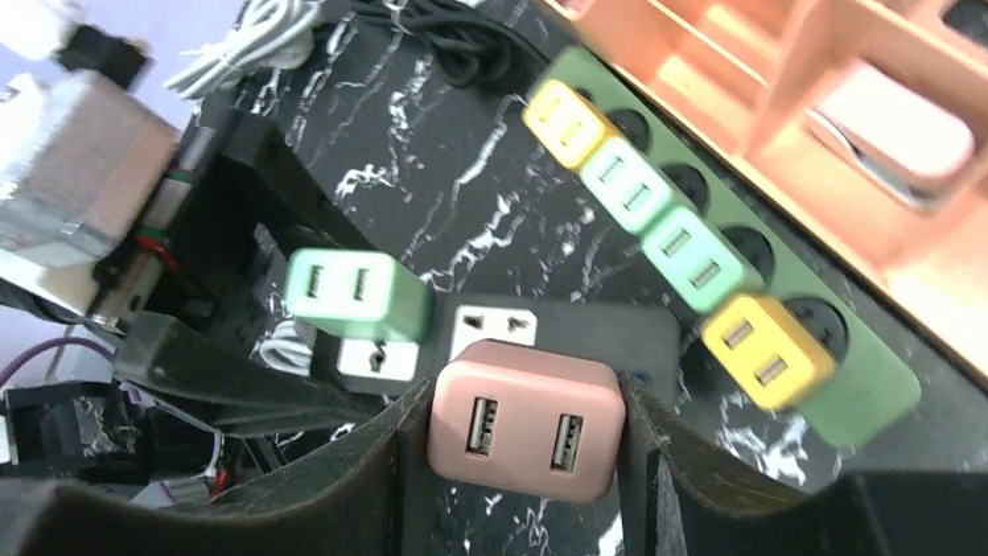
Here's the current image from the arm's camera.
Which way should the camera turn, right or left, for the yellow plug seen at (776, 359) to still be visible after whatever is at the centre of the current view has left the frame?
right

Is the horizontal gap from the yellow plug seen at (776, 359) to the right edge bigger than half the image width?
no

